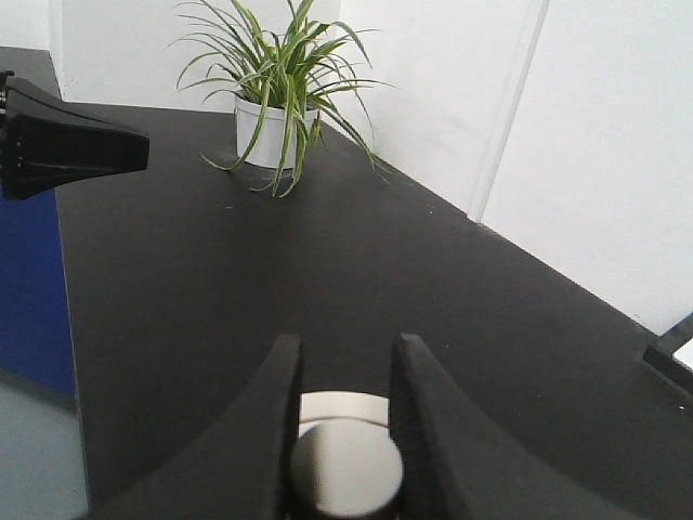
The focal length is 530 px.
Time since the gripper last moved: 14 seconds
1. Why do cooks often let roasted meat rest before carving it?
Resting helps the meat keep more of its juices when it is cut.
2. Which is closer: the potted spider plant at pixel (284,99), pixel (652,463)?
pixel (652,463)
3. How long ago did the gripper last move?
14 seconds ago
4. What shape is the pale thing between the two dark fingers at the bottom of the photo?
It looks round at the front, like a ball or a disc.
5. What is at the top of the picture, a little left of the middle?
A potted plant
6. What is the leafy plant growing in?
Pot
